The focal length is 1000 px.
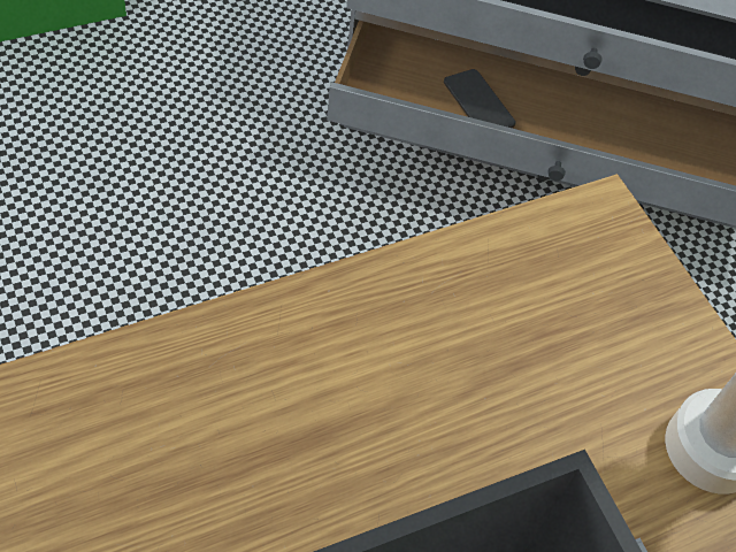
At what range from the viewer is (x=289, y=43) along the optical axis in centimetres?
199.3

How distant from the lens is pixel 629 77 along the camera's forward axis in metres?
1.502

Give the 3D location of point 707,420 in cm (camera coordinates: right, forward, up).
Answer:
(25.2, 73.2, -10.7)

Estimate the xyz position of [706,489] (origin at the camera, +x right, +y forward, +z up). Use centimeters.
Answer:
(25.8, 75.0, -16.2)

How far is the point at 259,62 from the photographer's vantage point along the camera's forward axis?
1.955 meters

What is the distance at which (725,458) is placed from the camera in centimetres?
73.4

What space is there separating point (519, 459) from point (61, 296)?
1.061m

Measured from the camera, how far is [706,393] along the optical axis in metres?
0.764

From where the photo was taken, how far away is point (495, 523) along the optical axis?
21.13 inches

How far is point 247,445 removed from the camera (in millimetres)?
744

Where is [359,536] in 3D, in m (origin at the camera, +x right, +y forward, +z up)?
(-0.004, 0.484, -0.126)

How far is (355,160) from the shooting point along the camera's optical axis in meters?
1.837

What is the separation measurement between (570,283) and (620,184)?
130 millimetres

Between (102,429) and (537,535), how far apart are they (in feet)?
1.098

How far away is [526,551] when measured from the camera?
61.7cm

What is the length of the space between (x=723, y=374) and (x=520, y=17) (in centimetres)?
80.0
